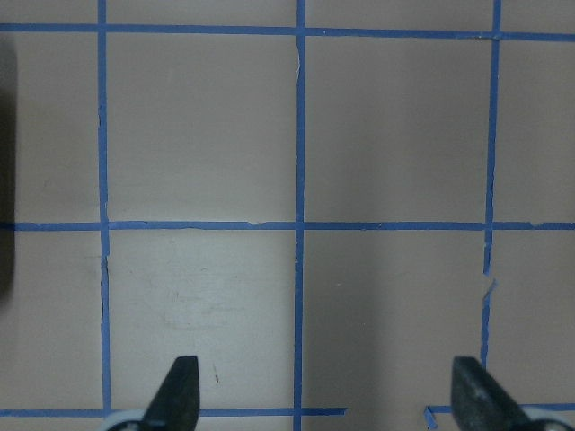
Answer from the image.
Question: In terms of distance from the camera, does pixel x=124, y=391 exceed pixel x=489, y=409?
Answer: Yes.

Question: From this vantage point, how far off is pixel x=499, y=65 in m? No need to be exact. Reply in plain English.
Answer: I'd say 0.52 m.

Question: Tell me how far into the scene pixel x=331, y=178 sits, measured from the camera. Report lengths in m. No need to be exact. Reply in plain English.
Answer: It's roughly 0.52 m from the lens.

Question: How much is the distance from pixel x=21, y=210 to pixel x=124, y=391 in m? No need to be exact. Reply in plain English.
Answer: Around 0.26 m.

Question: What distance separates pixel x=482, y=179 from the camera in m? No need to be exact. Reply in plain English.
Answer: The camera is 0.53 m from pixel x=482, y=179.

